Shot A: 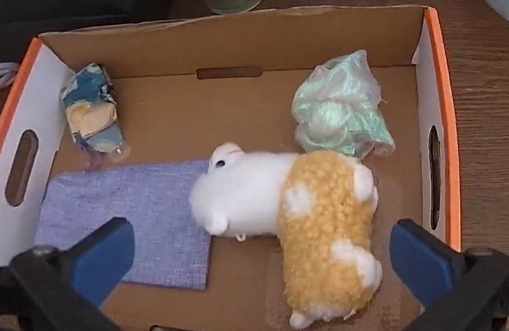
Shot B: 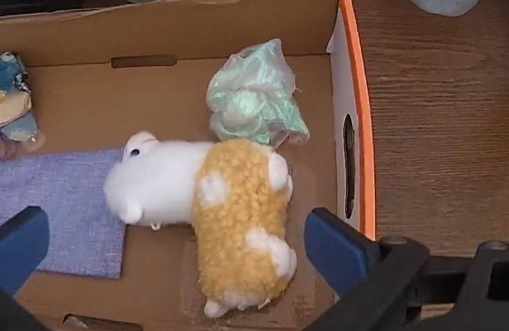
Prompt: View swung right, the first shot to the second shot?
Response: Yes.

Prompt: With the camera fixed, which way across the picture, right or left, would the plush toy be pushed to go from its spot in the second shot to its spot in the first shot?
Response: Right.

